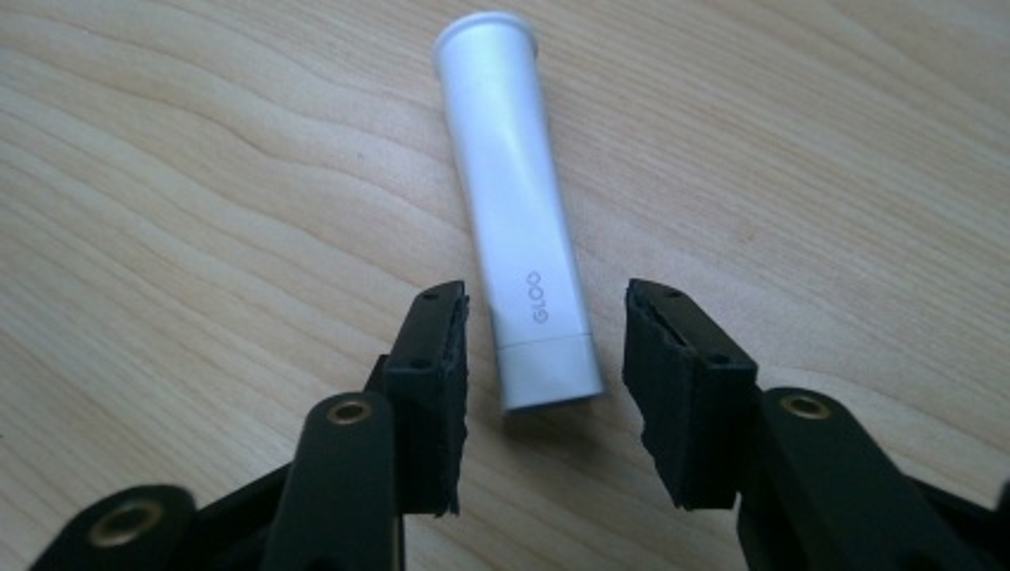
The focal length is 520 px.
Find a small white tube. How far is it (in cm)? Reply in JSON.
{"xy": [484, 46], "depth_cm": 11.7}
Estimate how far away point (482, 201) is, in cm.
10.9
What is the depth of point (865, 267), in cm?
12.7
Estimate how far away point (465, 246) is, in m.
0.13
